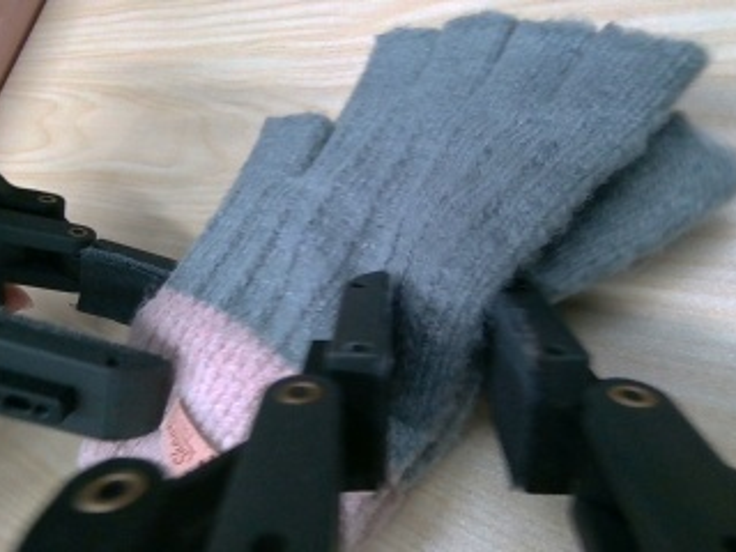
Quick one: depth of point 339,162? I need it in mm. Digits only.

127

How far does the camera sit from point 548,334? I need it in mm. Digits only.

72

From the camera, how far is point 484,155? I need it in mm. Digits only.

97

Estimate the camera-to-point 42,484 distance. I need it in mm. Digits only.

188

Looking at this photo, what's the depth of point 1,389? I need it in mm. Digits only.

113

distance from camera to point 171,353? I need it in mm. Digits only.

122

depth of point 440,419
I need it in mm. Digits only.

87

